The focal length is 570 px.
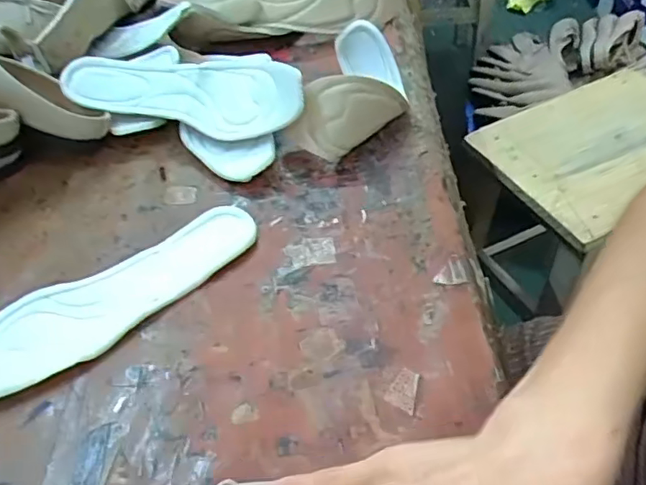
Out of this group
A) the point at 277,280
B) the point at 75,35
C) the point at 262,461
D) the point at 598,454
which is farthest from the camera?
the point at 75,35

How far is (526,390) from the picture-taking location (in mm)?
260

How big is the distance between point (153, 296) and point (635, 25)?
1.378 metres

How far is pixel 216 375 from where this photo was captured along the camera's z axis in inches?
14.95

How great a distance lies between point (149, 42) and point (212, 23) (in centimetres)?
7.0

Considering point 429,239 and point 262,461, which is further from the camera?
point 429,239

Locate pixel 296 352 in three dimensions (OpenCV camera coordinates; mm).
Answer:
(-18, 74, 388)

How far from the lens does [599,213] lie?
71.7 cm

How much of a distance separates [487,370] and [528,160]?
494mm

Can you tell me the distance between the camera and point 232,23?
60.5 cm

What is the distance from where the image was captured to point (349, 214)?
0.467 meters

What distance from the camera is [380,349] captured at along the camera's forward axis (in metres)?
0.386

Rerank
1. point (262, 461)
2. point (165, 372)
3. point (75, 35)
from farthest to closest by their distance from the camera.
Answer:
point (75, 35)
point (165, 372)
point (262, 461)

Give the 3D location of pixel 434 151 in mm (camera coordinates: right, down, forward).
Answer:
(99, -81, 512)

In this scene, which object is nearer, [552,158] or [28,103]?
[28,103]

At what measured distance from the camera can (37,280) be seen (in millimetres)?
443

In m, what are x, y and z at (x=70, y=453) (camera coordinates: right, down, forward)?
(-0.155, 0.130, 0.352)

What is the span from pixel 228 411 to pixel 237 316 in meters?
0.072

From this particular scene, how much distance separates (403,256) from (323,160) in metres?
0.121

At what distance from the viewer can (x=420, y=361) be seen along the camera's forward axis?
1.235 ft

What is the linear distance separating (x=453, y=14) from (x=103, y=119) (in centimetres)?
136.1

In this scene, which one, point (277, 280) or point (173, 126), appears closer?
point (277, 280)

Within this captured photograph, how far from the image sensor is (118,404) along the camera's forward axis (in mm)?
371
